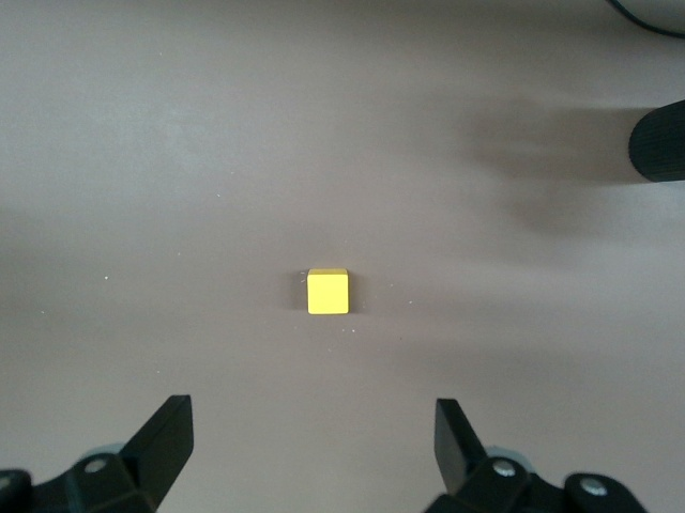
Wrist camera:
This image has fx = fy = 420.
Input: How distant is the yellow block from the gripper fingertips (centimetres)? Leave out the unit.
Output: 35
